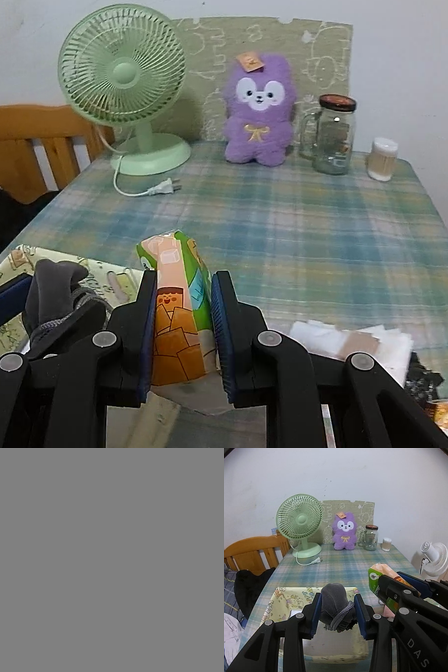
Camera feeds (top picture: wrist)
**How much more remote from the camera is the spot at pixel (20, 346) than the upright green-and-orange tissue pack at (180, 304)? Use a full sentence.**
The spot at pixel (20, 346) is farther from the camera than the upright green-and-orange tissue pack at (180, 304) by 15.5 cm.

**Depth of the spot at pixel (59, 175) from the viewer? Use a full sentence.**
The range from the camera to the spot at pixel (59, 175) is 81.0 cm.

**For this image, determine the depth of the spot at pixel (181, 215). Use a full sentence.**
The z-distance from the camera to the spot at pixel (181, 215) is 47.2 cm.

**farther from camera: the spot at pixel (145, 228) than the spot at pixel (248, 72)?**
No

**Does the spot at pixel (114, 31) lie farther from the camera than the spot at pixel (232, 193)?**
No

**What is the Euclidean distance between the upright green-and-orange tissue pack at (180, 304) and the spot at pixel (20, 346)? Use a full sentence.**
Between the upright green-and-orange tissue pack at (180, 304) and the spot at pixel (20, 346), the distance is 27.5 cm.

